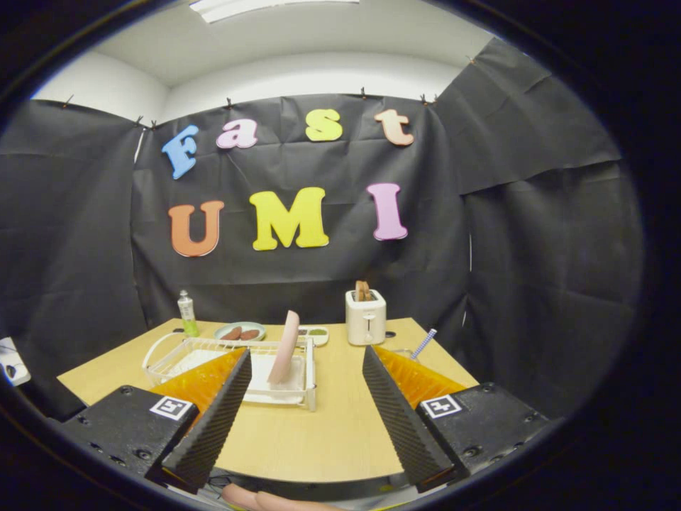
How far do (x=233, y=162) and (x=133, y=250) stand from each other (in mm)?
769

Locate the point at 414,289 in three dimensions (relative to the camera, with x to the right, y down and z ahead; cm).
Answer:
(35.2, 17.7, 102.8)

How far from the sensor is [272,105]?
3.068ft

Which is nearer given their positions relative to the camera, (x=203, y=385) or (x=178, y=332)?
(x=203, y=385)

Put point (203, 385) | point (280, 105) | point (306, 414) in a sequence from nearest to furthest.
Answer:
point (203, 385) < point (306, 414) < point (280, 105)

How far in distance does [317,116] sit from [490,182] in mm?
909

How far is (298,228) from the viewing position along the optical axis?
988mm

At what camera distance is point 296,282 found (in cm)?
98.3

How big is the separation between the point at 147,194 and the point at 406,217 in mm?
1336

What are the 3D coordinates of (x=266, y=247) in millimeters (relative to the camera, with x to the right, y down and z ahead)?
(-324, -42, 970)

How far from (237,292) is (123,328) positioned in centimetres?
72.4

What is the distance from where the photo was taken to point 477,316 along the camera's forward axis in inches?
36.96

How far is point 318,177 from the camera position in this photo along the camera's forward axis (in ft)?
3.24

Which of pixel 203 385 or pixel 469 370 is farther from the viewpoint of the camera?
pixel 469 370

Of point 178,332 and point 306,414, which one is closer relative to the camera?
point 306,414

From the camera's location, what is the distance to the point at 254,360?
1.801 feet

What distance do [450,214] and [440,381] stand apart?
1100 millimetres

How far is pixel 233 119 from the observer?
0.92m

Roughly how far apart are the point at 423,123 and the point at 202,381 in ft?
4.61

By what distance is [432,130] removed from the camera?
1016 millimetres

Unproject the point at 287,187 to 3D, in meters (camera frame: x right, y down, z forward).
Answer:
(-0.230, -0.357, 0.972)

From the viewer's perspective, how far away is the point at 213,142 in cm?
90.6

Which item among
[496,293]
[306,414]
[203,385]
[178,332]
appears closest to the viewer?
[203,385]
